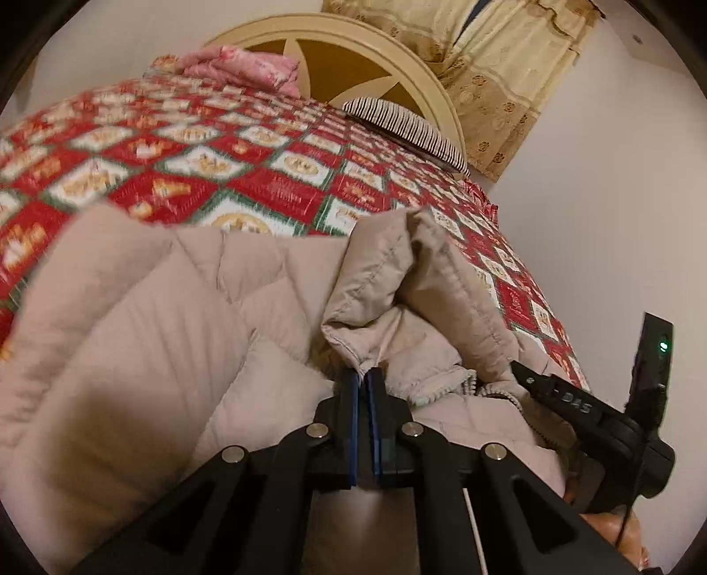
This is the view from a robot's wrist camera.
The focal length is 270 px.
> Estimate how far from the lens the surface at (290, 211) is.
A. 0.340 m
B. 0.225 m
B
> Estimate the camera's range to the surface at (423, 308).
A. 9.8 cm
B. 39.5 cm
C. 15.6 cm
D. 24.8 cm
C
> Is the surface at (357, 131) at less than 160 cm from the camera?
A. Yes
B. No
A
